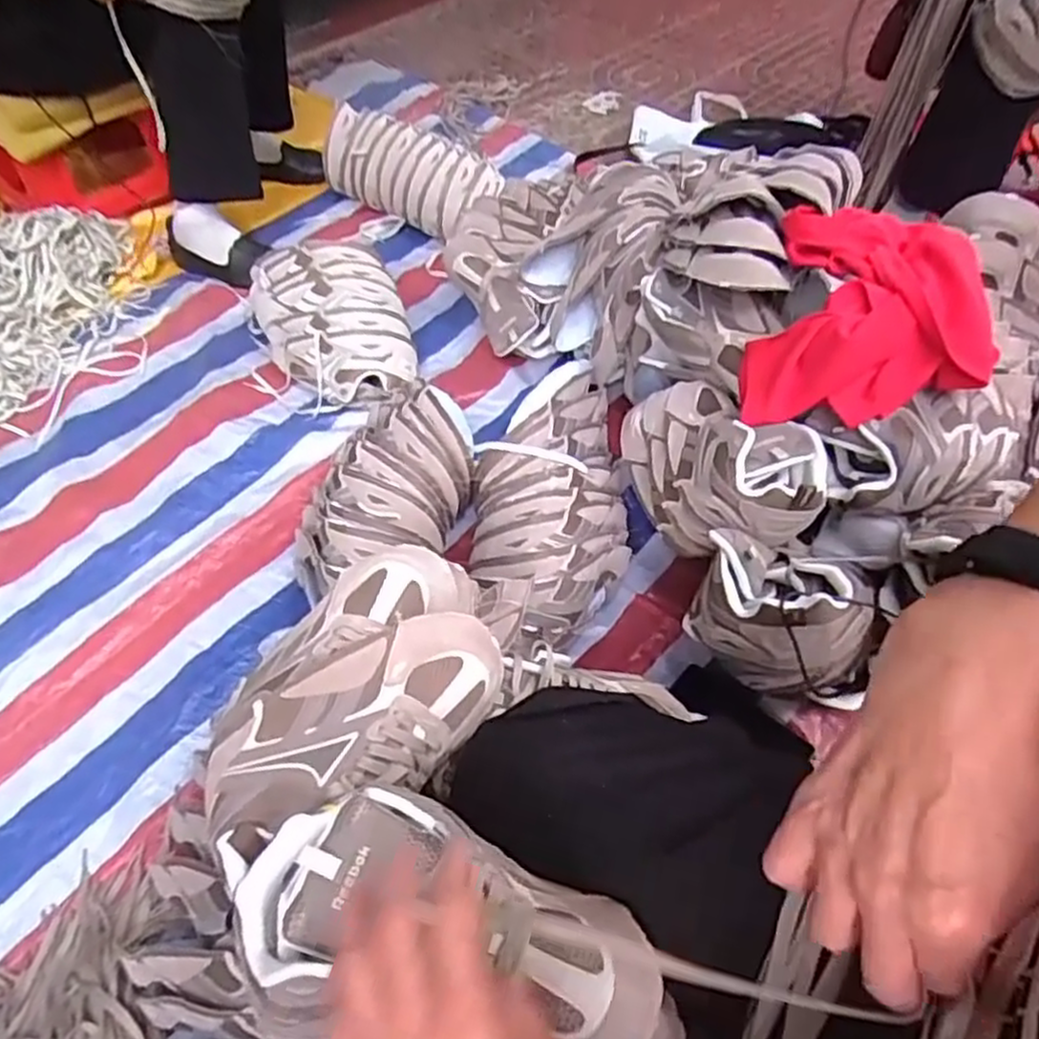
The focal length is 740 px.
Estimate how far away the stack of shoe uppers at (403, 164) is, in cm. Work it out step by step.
Edge pixels: (335, 115), (497, 192)
True size ≈ 32.4 cm
Size in the image = sqrt((497 - 335)^2 + (192 - 115)^2) = 179 px
Depth = focal length * true size / size in the image = 740 * 32.4 / 179 = 133.9 cm
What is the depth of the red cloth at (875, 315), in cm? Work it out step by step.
Edge pixels: (742, 356), (999, 356)
True size ≈ 26.6 cm
Size in the image = 999 - 742 = 257 px
Depth = focal length * true size / size in the image = 740 * 26.6 / 257 = 76.6 cm
